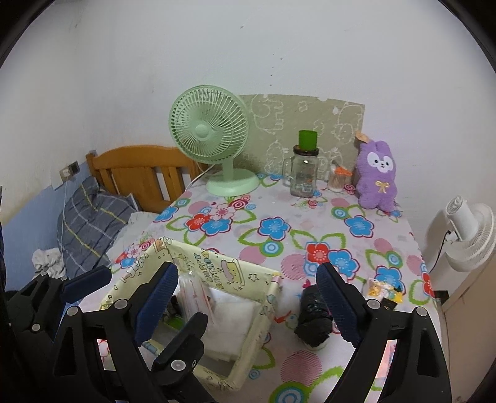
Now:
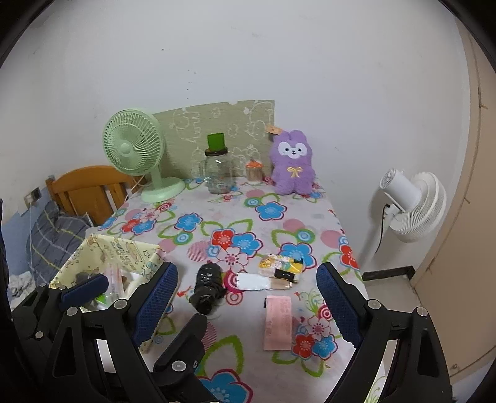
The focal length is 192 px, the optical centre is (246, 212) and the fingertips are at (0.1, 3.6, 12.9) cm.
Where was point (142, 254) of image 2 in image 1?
[246, 276]
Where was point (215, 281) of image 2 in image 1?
[325, 309]
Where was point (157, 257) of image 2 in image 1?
[276, 286]
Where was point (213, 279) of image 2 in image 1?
[322, 307]
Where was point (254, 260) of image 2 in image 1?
[353, 283]
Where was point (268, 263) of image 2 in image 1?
[376, 291]
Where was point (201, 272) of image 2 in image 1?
[310, 298]
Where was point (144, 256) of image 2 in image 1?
[248, 280]
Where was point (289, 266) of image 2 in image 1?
[394, 295]
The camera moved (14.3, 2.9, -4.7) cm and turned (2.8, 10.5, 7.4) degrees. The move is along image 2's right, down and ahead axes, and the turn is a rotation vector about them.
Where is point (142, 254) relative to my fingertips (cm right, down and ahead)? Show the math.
Match in image 1: (246, 276)
Lens distortion: too large to triangulate
Depth ≈ 28.4 cm
Right of the camera ≈ -17.6 cm
Down from the camera ≈ 7.1 cm
Offset = (right, down, depth) − fingertips = (-17.6, 7.1, 28.4) − (0.1, 3.6, 12.9) = (-17.7, 3.5, 15.5) cm
Would closing now pinch that exact spot? no
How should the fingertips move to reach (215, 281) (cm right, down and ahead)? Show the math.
Match in image 1: (325, 309)
Lens distortion: too large to triangulate
Depth ≈ 30.2 cm
Right of the camera ≈ -5.2 cm
Down from the camera ≈ 11.5 cm
Offset = (right, down, depth) − fingertips = (-5.2, 11.5, 30.2) − (0.1, 3.6, 12.9) = (-5.3, 7.9, 17.3) cm
Would closing now pinch that exact spot? no
